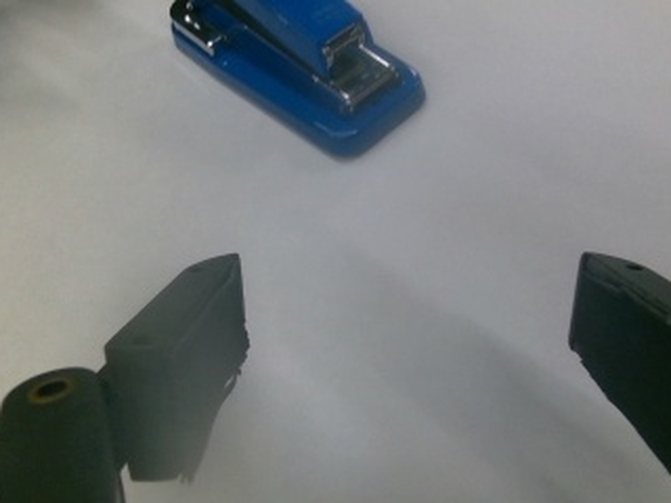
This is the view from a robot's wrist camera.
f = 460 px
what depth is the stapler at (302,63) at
approx. 0.175m

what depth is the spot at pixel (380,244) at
approx. 0.155m

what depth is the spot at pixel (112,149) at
approx. 0.202m

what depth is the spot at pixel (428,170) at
approx. 0.167m

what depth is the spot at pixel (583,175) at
approx. 0.154m

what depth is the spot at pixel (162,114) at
approx. 0.208m

